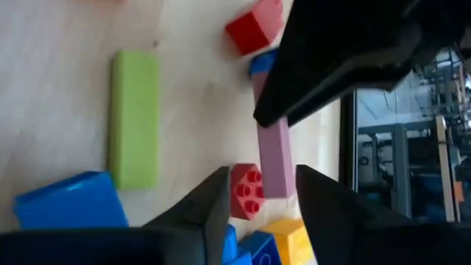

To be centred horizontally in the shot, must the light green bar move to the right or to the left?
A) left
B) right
B) right
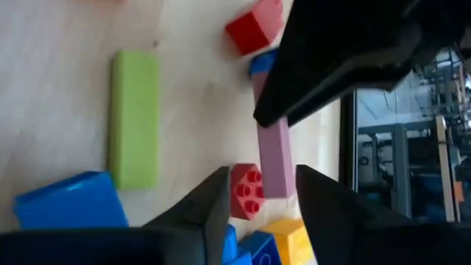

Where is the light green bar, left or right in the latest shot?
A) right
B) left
B) left
